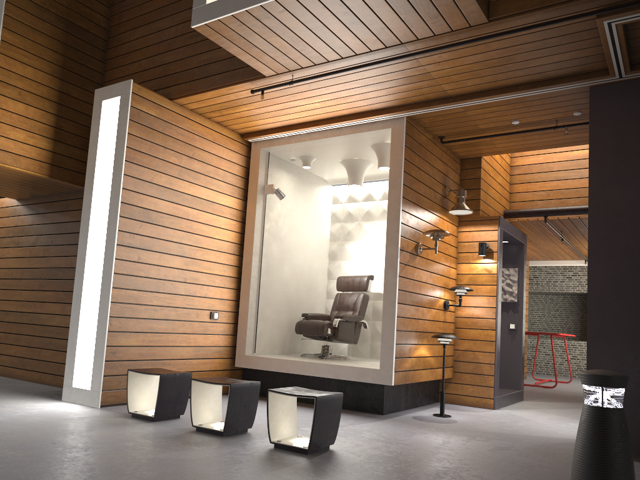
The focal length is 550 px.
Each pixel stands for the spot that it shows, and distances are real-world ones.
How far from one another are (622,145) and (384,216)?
3.33 metres

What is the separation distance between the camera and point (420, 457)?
3.81 meters

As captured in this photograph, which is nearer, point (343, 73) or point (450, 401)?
point (343, 73)

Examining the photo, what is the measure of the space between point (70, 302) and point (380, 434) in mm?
3815

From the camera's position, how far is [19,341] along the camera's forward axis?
6667 mm

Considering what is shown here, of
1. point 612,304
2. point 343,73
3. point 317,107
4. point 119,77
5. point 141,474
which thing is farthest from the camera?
point 119,77

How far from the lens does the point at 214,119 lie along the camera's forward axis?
243 inches

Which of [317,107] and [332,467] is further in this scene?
[317,107]

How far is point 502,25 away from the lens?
395 cm

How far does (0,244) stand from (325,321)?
4.34 metres

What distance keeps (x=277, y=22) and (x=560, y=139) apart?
11.9 ft

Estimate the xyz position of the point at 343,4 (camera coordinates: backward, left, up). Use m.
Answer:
(-3.81, -0.16, 1.81)

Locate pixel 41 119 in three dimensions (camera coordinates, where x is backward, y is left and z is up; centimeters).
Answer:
(-576, 290, 155)

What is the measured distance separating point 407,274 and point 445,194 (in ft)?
4.63

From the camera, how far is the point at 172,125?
5.71 meters

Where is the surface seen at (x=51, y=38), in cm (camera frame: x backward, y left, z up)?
(-586, 284, 242)

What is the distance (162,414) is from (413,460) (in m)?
2.09

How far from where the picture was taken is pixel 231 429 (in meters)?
4.11

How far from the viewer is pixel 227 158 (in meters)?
6.40

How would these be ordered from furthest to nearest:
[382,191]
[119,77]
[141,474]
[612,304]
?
[382,191], [119,77], [612,304], [141,474]

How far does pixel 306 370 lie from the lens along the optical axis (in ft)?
19.3

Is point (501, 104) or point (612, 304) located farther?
point (501, 104)

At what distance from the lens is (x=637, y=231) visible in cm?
450
